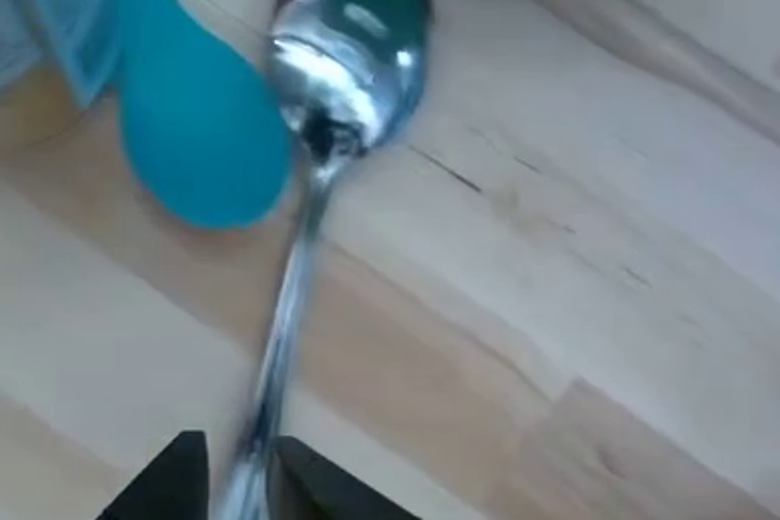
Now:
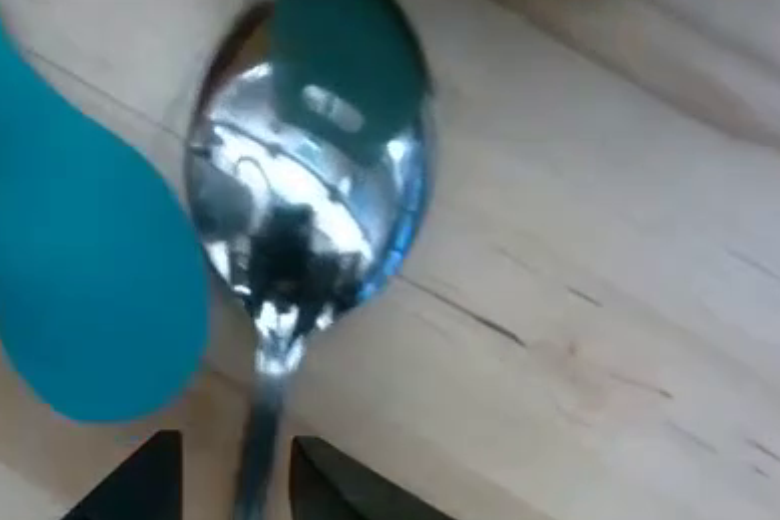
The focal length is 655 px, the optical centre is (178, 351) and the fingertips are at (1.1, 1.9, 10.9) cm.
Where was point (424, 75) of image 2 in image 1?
[428, 5]
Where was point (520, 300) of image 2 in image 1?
[483, 164]
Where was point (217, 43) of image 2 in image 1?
out of view
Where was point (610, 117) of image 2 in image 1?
[551, 46]
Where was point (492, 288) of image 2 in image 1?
[464, 155]
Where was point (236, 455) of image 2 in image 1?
[278, 274]
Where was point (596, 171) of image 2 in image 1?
[539, 81]
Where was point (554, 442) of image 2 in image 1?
[503, 261]
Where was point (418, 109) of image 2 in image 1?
[421, 29]
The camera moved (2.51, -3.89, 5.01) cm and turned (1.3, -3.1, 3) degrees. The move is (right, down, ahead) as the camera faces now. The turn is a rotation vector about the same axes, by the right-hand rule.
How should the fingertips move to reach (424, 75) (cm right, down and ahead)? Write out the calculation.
Same point in image 1: (428, 5)
Lens distortion: small
Corrected for the turn = (428, 5) rotated by (-1.3, 3.1, -3) degrees = (448, 3)
Parallax in y = 3 − 75 = -72 px
Pixels from centre = 3 − 351 = -348 px
Depth = (focal length × move down − pixels from centre × move ahead) ÷ parallax = (655 × (-3.89) − (-348) × 5.01) ÷ (-72) = (-2547.95 − (-1743.48)) ÷ (-72) = -804.47 ÷ (-72) = 11.2 cm
Right of the camera = (x − centre x) × depth ÷ focal length = (424 − 178) × 11.2 ÷ 655 = 4.2 cm
Down from the camera = (y − centre y) × depth ÷ focal length = (75 − 351) × 11.2 ÷ 655 = -4.7 cm
Offset = (right, down, depth) − fingertips = (4.2, -4.7, 11.2) − (1.1, 1.9, 10.9) = (3.1, -6.6, 0.3) cm
Between the fingers? no
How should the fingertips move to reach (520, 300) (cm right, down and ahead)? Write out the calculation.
Same point in image 1: (483, 164)
Lens distortion: small
Corrected for the turn = (483, 164) rotated by (-1.3, 3.1, -3) degrees = (515, 158)
Parallax in y = 158 − 300 = -142 px
Pixels from centre = 158 − 351 = -193 px
Depth = (focal length × move down − pixels from centre × move ahead) ÷ parallax = (655 × (-3.89) − (-193) × 5.01) ÷ (-142) = (-2547.95 − (-966.93)) ÷ (-142) = -1581.02 ÷ (-142) = 11.1 cm
Right of the camera = (x − centre x) × depth ÷ focal length = (520 − 178) × 11.1 ÷ 655 = 5.8 cm
Down from the camera = (y − centre y) × depth ÷ focal length = (300 − 351) × 11.1 ÷ 655 = -0.9 cm
Offset = (right, down, depth) − fingertips = (5.8, -0.9, 11.1) − (1.1, 1.9, 10.9) = (4.7, -2.8, 0.2) cm
Between the fingers? no
